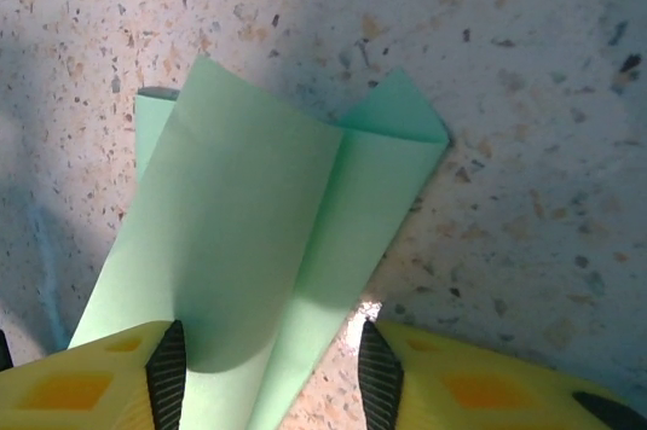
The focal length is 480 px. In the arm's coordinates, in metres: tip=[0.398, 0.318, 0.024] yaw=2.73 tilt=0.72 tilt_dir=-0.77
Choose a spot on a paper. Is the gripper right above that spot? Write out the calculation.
Paper: at (259, 195)
Spot straight below the gripper: (307, 319)
Gap right in the image ≈ -0.002 m
Gap up in the image ≈ 0.030 m
Image right, in the arm's axes = (cos(yaw), sin(yaw)) = (cos(2.73), sin(2.73)) = (-0.916, 0.400)
Image up, in the arm's axes = (-sin(yaw), cos(yaw)) = (-0.400, -0.916)
Move = gap right * image right + gap up * image up = -0.002 * (-0.916, 0.400) + 0.030 * (-0.400, -0.916) = (-0.010, -0.028) m
Target = tip + move = (0.398, 0.318) + (-0.010, -0.028) = (0.388, 0.290) m
Length of the move = sqrt((-0.010)^2 + (-0.028)^2) = 0.030 m
Lined up (within 0.02 m)? 0.030 >= 0.02, so no
